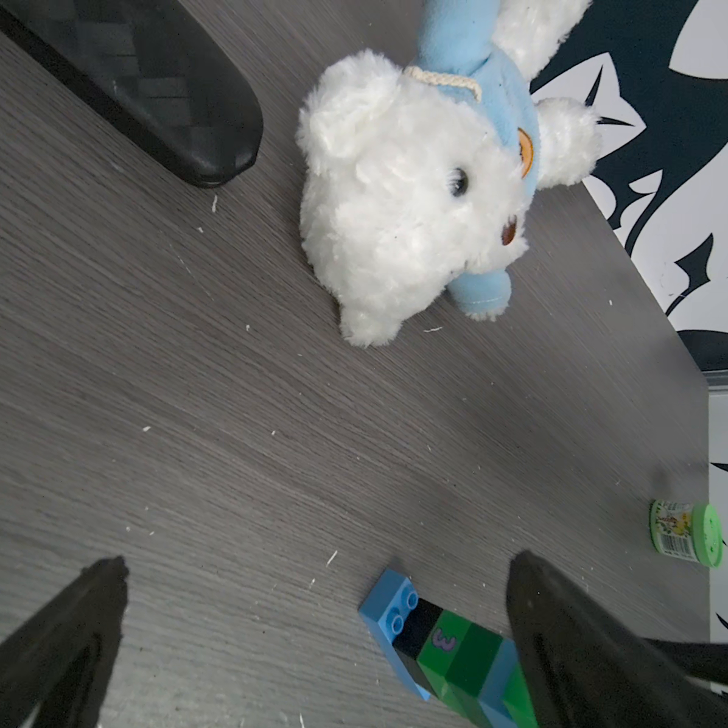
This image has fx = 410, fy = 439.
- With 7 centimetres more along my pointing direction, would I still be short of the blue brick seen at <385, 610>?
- yes
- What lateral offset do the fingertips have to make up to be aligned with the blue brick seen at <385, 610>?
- 43 millimetres right, approximately.
